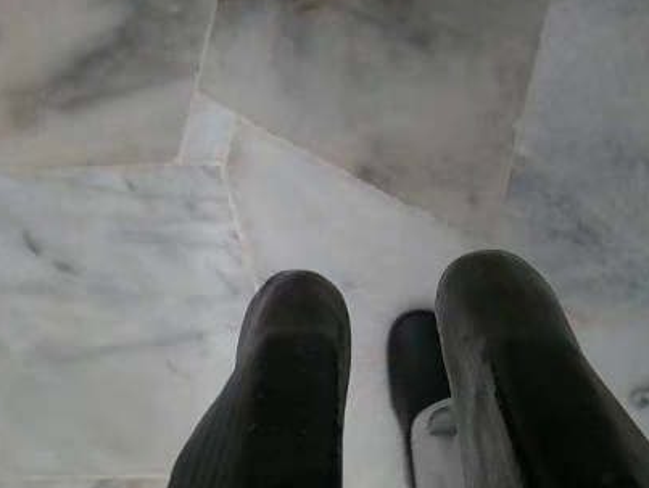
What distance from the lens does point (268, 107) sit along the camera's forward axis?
0.635m

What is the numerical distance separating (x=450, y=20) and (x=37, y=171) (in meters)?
0.427

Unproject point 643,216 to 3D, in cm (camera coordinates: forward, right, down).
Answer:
(60.8, 30.4, -2.6)

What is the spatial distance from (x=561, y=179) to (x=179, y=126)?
37.1cm

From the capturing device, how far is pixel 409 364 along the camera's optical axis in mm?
609

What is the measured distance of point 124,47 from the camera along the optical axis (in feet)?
2.118

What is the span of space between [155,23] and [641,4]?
46.3 centimetres

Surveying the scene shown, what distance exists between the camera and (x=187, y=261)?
64.8 cm

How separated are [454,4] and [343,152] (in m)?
0.175

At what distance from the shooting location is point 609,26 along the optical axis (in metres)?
0.609

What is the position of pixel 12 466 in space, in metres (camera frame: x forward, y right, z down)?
(0.672, -0.321, 0.229)

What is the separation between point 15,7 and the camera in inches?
25.76

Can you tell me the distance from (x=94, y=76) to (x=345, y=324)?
616 millimetres

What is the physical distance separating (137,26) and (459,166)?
339 millimetres

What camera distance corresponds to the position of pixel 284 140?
0.635 metres

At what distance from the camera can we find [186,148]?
0.644 metres

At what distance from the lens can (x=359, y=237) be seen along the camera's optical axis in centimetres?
63.1

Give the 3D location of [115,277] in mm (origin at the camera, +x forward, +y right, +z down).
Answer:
(655, -207, 34)
